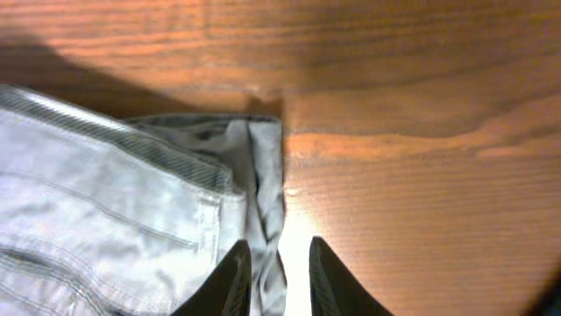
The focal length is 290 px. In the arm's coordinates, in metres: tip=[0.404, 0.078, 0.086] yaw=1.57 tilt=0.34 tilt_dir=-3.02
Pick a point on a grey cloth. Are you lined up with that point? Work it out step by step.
Grey cloth: pixel (135, 196)
Going straight down, the gripper lands at: (284, 195)
Gap right in the image ≈ -0.101 m
Gap up in the image ≈ -0.001 m
Image right, in the arm's axes = (cos(yaw), sin(yaw)) = (cos(1.57), sin(1.57)) = (0.001, 1.000)
Image up, in the arm's axes = (-sin(yaw), cos(yaw)) = (-1.000, 0.001)
Move = gap right × image right + gap up × image up = -0.101 × (0.001, 1.000) + (-0.001) × (-1.000, 0.001) = (0.001, -0.101) m
Goal = tip + move = (0.404, 0.078) + (0.001, -0.101) = (0.405, -0.023) m
Distance to move = √(0.001² + (-0.101)²) = 0.101 m
Lined up (within 0.02 m)? 0.101 ≥ 0.02, so no
